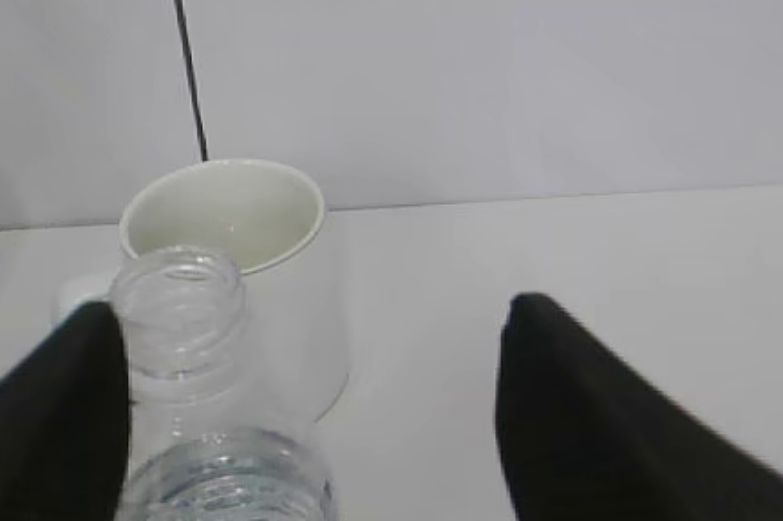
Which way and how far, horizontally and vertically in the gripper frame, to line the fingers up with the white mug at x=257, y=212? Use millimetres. In the gripper's own frame, pointing the fingers straight at the white mug at x=257, y=212 calls for a shift of 21 mm to the left and 96 mm down.
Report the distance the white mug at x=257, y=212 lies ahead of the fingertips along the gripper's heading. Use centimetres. About 24.4 cm.
